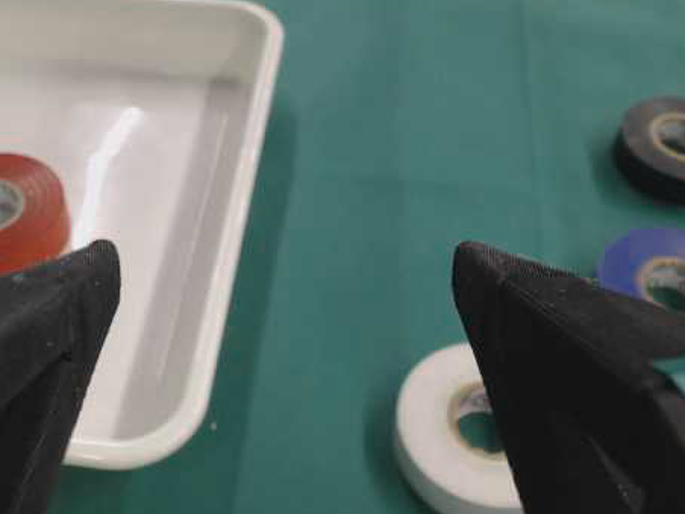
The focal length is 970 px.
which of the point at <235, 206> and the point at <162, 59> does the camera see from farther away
point at <162, 59>
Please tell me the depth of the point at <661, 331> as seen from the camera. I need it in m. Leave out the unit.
0.114
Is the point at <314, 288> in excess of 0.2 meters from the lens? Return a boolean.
true
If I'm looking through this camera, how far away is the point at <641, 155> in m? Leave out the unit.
0.508
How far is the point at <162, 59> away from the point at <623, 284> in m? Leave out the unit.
0.281
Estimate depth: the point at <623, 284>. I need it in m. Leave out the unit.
0.449
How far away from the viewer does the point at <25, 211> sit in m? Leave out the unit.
0.443
